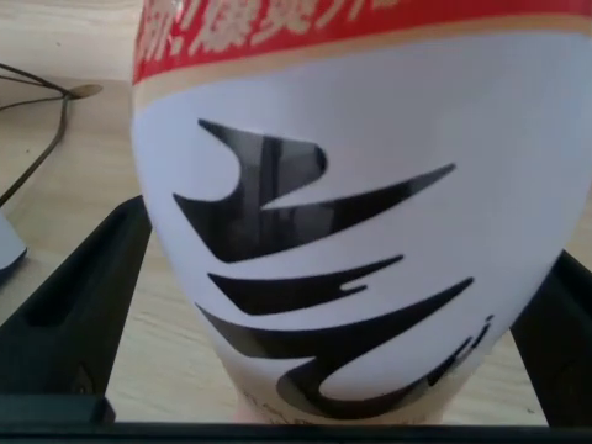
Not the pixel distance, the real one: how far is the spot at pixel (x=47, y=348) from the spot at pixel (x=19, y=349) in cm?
About 0.5cm.
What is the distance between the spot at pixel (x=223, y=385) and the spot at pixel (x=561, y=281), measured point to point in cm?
About 13.4cm.
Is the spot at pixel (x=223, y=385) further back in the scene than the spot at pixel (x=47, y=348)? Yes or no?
Yes.
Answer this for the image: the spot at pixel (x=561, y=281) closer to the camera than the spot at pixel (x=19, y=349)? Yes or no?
No.
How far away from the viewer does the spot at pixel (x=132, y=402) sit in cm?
About 16.8cm.
